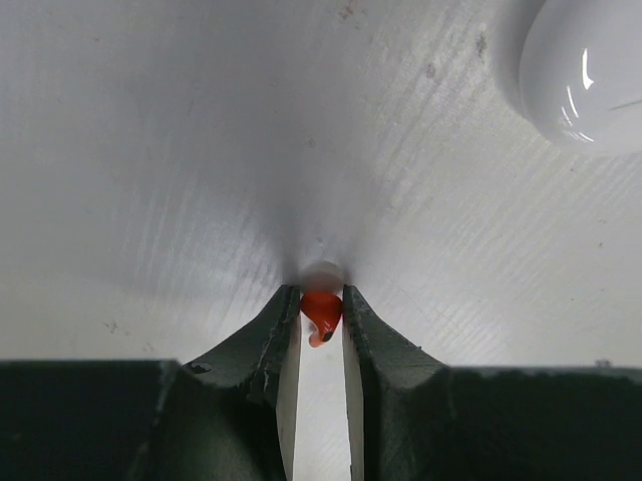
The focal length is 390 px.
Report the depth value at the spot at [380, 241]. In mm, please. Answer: The spot at [380, 241] sits about 137 millimetres away.
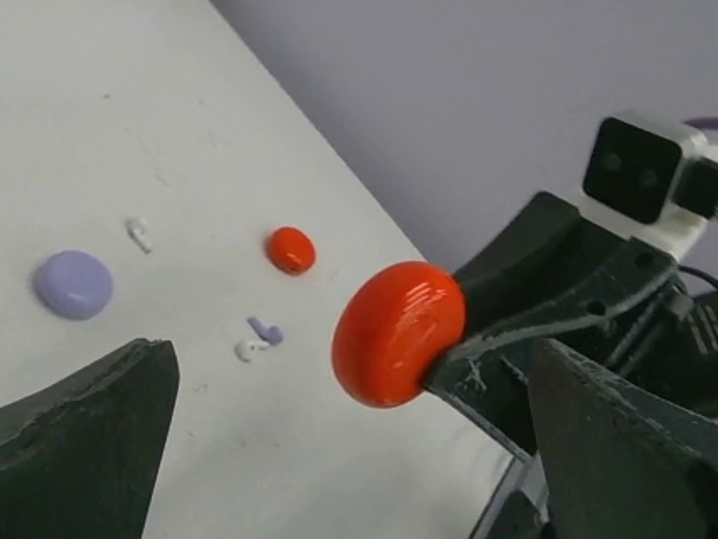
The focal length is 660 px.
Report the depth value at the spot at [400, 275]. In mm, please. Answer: The spot at [400, 275] sits about 199 millimetres away.
